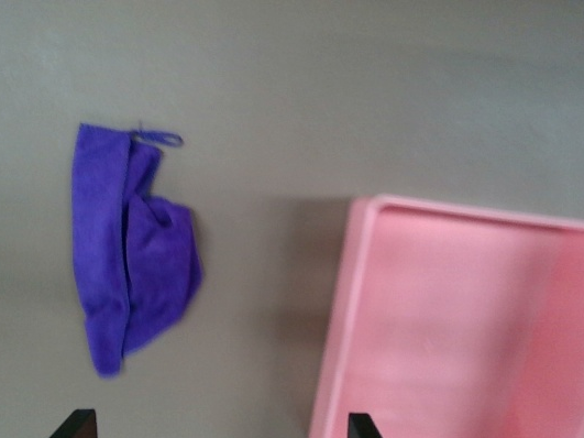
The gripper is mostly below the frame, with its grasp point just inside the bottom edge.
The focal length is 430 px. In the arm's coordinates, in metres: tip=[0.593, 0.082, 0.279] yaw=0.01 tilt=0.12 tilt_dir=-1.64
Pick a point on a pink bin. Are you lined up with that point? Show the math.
Pink bin: pixel (465, 335)
Where the gripper would land: (243, 259)
Gap right in the image ≈ 0.239 m
Gap up in the image ≈ -0.087 m
Image right, in the arm's axes = (cos(yaw), sin(yaw)) = (cos(0.01), sin(0.01)) = (1.000, 0.010)
Image up, in the arm's axes = (-sin(yaw), cos(yaw)) = (-0.010, 1.000)
Move = gap right × image right + gap up × image up = 0.239 × (1.000, 0.010) + (-0.087) × (-0.010, 1.000) = (0.240, -0.085) m
New position = tip + move = (0.593, 0.082) + (0.240, -0.085) = (0.833, -0.003) m
Length of the move = √(0.240² + (-0.085)²) = 0.255 m
Lined up (within 0.02 m)? 0.255 ≥ 0.02, so no
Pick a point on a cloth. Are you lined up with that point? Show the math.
Cloth: pixel (138, 275)
Where the gripper would land: (243, 259)
Gap right in the image ≈ -0.103 m
Gap up in the image ≈ -0.007 m
Image right, in the arm's axes = (cos(yaw), sin(yaw)) = (cos(0.01), sin(0.01)) = (1.000, 0.010)
Image up, in the arm's axes = (-sin(yaw), cos(yaw)) = (-0.010, 1.000)
Move = gap right × image right + gap up × image up = -0.103 × (1.000, 0.010) + (-0.007) × (-0.010, 1.000) = (-0.103, -0.008) m
New position = tip + move = (0.593, 0.082) + (-0.103, -0.008) = (0.490, 0.074) m
Length of the move = √((-0.103)² + (-0.008)²) = 0.103 m
Lined up (within 0.02 m)? 0.103 ≥ 0.02, so no
